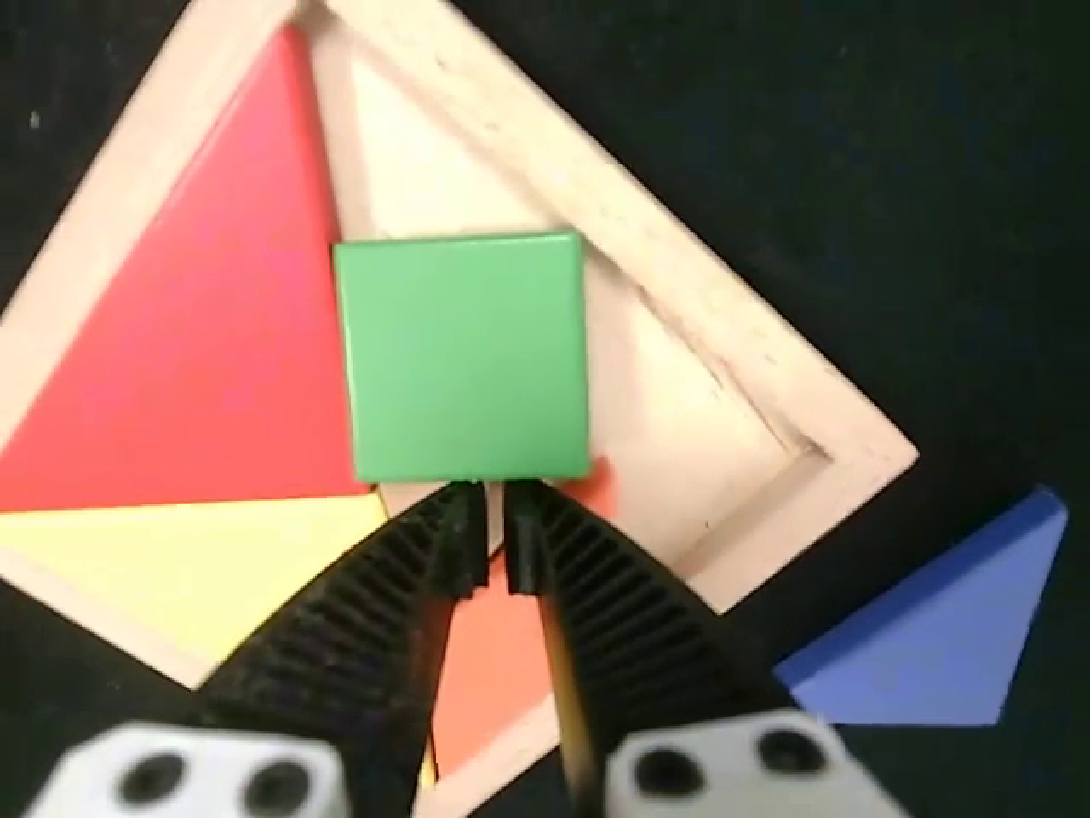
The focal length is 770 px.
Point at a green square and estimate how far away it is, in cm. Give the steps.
Position in the image: (465, 358)
Opposite edges: (458, 237), (467, 478)
Size in pixels = √((467 − 458)² + (478 − 237)²) = 241 px
True size ≈ 3.6 cm
Depth = focal length × true size / size in pixels = 770 × 3.6 / 241 = 11.5 cm
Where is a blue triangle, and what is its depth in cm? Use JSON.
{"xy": [946, 631], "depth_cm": 13.4}
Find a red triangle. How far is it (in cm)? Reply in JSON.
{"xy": [189, 326], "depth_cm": 11.5}
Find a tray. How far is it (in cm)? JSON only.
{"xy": [682, 273], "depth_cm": 11.2}
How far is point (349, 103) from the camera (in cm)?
10.7
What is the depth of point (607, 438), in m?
0.128
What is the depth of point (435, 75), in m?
0.102
